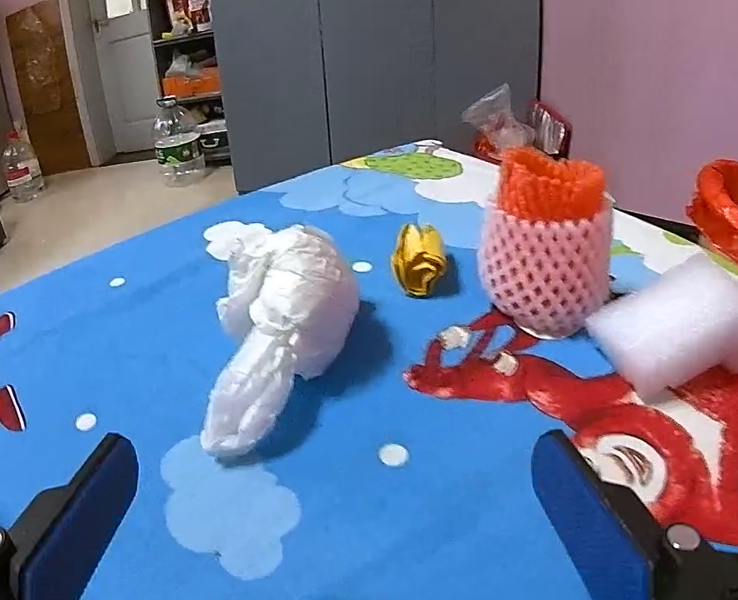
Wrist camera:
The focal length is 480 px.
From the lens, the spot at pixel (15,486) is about 0.2 m away.
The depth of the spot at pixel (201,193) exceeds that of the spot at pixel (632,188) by 1.1 m.
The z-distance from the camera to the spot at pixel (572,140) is 1.4 m.
